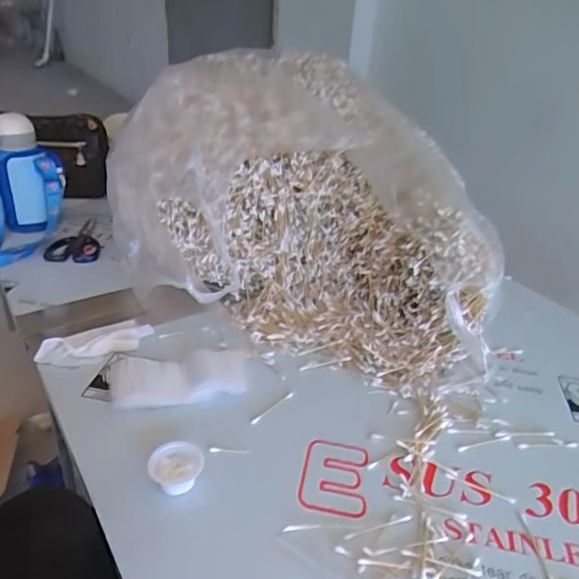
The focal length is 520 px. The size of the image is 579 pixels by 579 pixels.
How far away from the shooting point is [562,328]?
32.55 inches

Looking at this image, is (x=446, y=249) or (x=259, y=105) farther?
(x=259, y=105)

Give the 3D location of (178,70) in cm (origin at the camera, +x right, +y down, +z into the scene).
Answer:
(-16.2, -31.8, 75.6)

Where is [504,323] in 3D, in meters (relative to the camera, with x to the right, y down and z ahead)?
(0.331, 0.052, 0.802)

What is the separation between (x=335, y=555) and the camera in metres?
0.48

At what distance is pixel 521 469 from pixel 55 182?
893 mm

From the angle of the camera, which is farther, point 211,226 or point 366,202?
point 366,202

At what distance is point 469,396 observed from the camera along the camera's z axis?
664 mm

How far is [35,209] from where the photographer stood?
38.33 inches

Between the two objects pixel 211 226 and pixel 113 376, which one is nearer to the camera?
pixel 113 376

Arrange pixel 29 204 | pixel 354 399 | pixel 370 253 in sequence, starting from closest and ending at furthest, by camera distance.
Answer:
pixel 354 399 → pixel 370 253 → pixel 29 204

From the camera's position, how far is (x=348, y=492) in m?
0.54

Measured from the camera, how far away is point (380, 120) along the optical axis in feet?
2.86

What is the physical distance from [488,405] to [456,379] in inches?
1.92

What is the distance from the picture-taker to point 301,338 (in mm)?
744

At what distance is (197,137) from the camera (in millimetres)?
774

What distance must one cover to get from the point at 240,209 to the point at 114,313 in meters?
0.25

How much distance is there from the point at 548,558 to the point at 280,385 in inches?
13.37

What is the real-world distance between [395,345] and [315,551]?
0.32 m

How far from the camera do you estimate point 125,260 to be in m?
0.78

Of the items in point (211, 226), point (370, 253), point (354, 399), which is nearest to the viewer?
point (354, 399)

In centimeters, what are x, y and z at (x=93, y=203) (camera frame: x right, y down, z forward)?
(-43.0, -18.8, 113.8)

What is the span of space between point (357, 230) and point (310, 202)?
89mm
